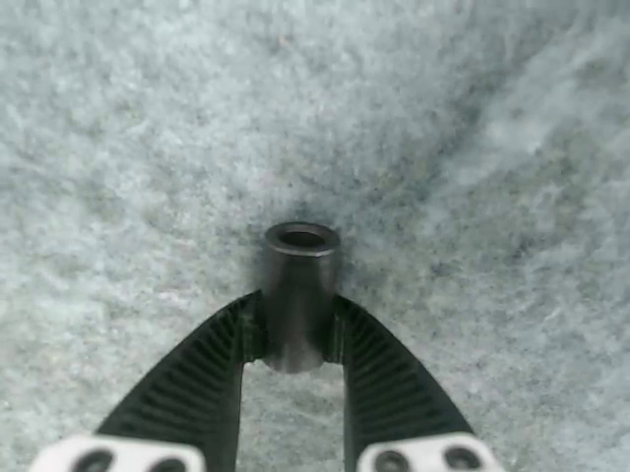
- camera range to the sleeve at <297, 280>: 101 mm
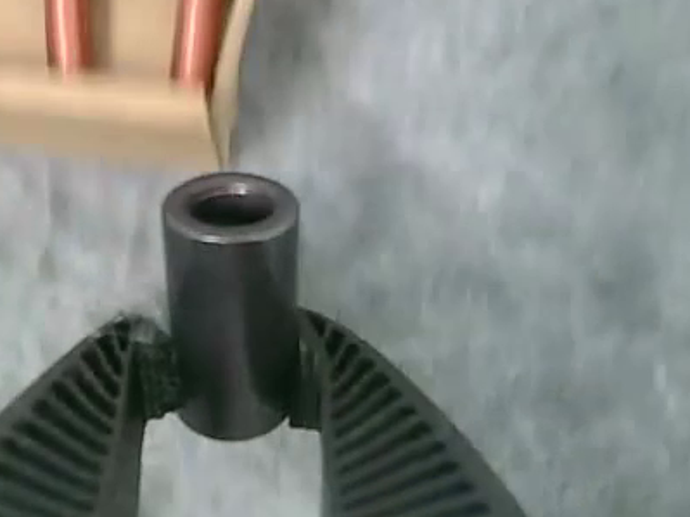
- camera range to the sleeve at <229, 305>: 106 mm
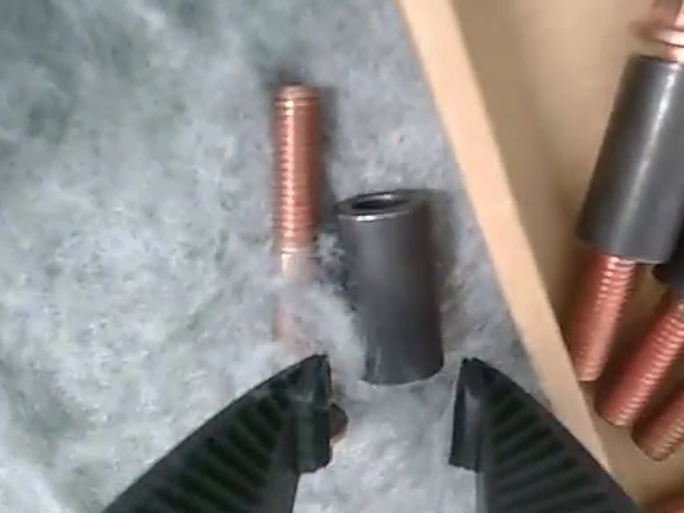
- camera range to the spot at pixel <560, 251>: 151 mm
